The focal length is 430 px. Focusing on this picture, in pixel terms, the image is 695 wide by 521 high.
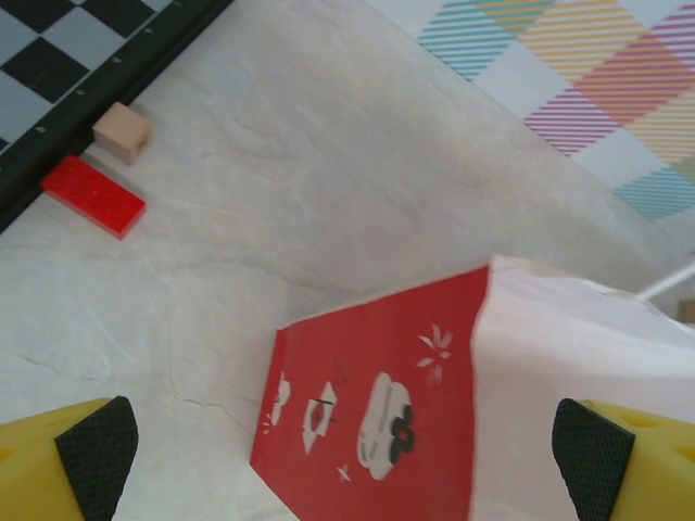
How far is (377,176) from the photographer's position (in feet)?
1.47

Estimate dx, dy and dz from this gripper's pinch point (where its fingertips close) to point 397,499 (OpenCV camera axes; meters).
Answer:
(0.019, 0.049, 0.056)

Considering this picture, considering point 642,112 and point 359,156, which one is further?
point 642,112

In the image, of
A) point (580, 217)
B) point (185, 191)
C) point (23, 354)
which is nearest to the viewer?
point (23, 354)

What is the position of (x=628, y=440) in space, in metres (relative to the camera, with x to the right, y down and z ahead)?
(0.049, 0.031, 0.072)

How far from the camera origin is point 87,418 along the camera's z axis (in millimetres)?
79

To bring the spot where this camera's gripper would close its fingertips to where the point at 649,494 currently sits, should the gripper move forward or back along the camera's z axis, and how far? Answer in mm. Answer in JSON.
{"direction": "back", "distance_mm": 25}

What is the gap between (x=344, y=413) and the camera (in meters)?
0.20

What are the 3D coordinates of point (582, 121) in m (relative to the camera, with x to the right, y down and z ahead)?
(0.303, -0.177, 0.530)

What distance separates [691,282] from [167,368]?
0.73 metres

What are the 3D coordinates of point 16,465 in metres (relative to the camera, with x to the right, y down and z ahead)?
(-0.050, 0.031, 0.065)

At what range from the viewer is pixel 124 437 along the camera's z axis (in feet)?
0.30

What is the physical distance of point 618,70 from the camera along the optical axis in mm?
462

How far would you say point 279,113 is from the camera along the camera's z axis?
418 millimetres

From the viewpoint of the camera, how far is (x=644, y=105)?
1.592 ft

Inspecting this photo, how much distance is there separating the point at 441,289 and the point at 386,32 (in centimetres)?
44.9

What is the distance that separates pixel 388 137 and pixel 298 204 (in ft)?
0.46

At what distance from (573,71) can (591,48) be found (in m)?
0.03

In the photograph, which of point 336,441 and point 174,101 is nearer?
point 336,441

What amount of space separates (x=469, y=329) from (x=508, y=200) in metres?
0.42

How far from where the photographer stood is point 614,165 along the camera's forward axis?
1.864 ft

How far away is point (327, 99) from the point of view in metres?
0.45

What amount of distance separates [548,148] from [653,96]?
0.414ft

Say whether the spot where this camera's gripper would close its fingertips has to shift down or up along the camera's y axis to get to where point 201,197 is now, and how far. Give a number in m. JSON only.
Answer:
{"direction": "up", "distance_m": 0.091}

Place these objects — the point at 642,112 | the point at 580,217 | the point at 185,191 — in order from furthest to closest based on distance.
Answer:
the point at 580,217, the point at 642,112, the point at 185,191

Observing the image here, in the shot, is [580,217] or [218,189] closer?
[218,189]

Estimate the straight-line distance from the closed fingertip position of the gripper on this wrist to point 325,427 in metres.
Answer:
0.14
